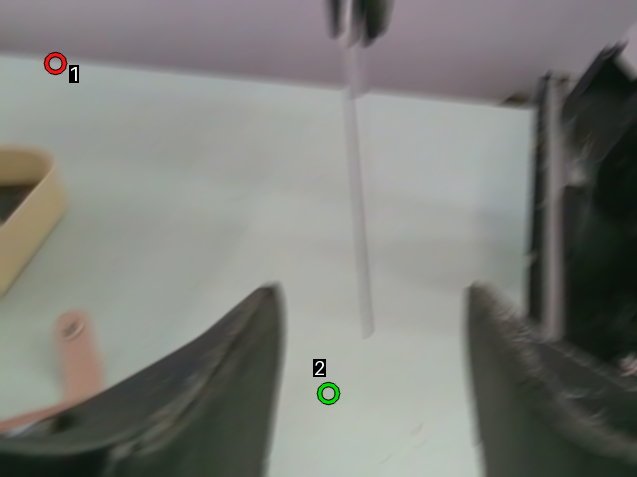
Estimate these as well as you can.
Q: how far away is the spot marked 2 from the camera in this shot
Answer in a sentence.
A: The depth is 37cm.
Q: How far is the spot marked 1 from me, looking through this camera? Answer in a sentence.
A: It's about 74cm away.
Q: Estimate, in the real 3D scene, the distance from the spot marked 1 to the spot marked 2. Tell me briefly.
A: Estimated: 55cm.
